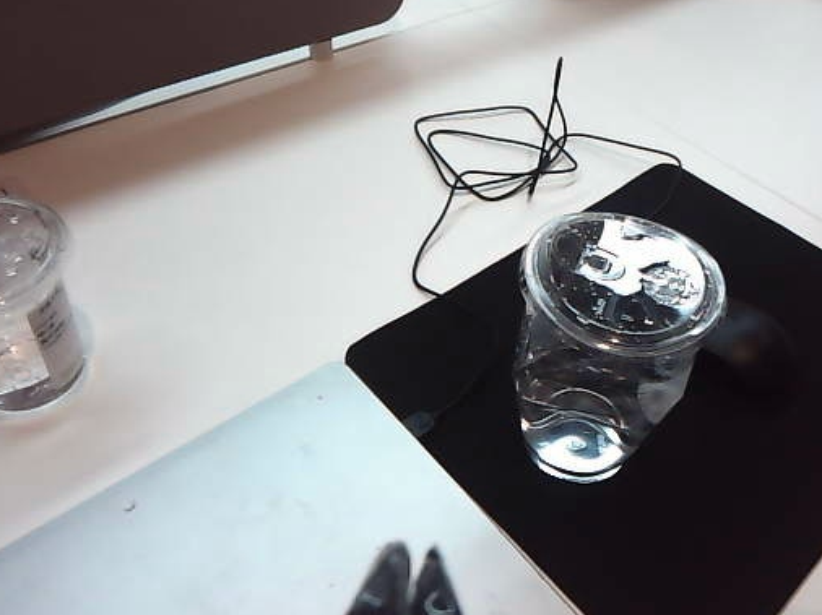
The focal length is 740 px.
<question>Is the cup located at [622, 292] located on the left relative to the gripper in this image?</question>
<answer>no</answer>
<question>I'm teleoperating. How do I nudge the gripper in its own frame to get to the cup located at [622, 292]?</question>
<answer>right by 71 mm, then down by 93 mm, then forward by 235 mm</answer>
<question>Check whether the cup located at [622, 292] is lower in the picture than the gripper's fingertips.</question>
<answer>no</answer>
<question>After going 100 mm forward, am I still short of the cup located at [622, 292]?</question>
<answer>yes</answer>
